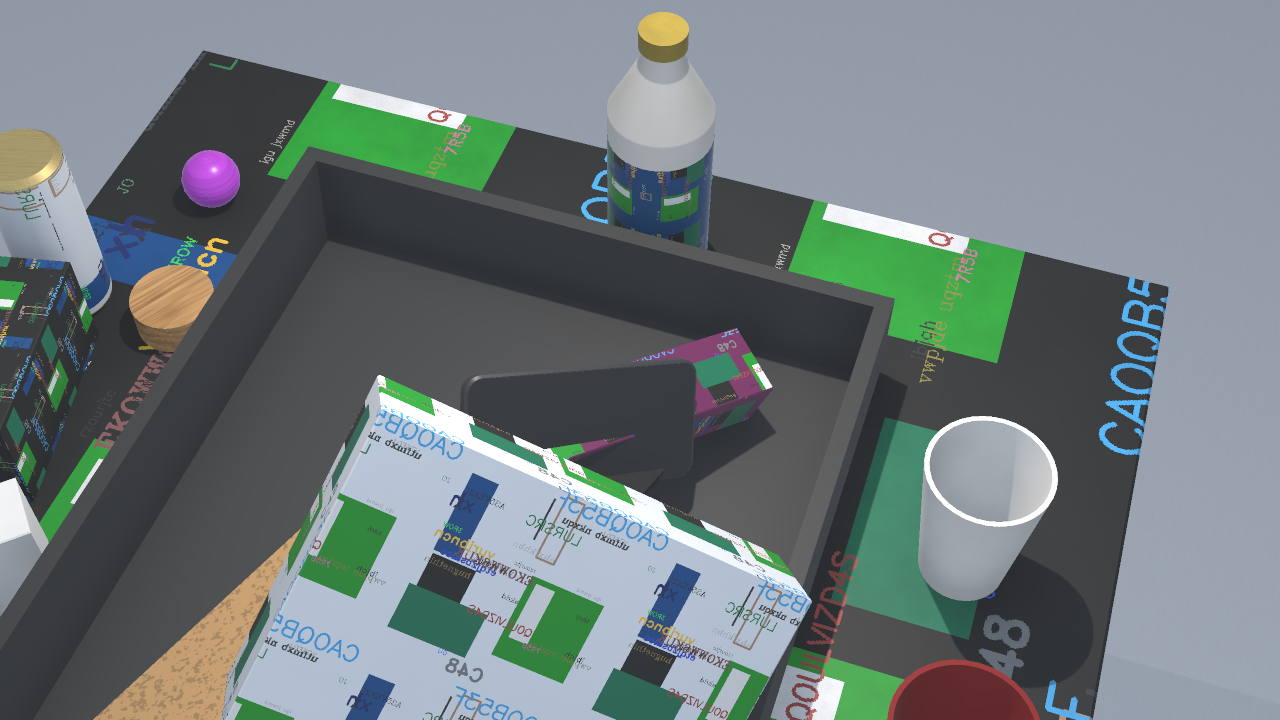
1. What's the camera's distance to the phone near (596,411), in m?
0.947 metres
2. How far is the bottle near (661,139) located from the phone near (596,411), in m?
0.174 metres
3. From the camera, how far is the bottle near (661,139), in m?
0.995 metres
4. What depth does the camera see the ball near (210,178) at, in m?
1.133 metres
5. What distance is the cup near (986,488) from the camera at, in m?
0.971 metres
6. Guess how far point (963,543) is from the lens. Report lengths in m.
0.914 metres
